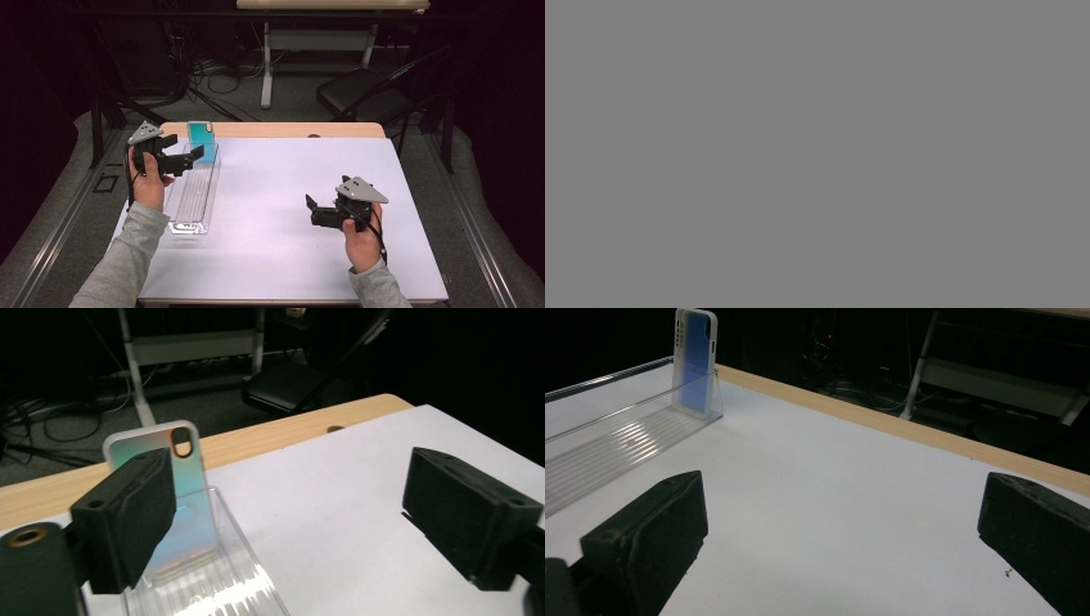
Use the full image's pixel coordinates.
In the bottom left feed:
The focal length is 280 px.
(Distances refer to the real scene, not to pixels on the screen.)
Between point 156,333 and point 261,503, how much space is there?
1.520m

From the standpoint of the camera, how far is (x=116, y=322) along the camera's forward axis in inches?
54.74

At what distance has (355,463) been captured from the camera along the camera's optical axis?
438mm

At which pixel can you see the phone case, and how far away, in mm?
(193, 507), 268 mm

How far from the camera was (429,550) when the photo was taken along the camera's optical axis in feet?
1.092

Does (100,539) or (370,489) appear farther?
(370,489)

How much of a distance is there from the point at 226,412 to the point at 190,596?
1.464 meters

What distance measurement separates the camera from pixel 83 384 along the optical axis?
1394mm

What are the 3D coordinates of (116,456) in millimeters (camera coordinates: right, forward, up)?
(-120, 216, 4)

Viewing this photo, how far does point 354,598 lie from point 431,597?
0.084 meters

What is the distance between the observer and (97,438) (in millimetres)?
1364

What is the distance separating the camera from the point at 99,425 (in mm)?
1445

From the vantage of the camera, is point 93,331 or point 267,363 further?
point 267,363

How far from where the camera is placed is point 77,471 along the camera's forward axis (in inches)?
15.44

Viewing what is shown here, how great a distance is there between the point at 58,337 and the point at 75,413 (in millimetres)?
407

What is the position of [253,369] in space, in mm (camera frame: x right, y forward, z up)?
(-107, 1807, 595)

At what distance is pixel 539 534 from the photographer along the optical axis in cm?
6.3

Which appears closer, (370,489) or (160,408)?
(370,489)
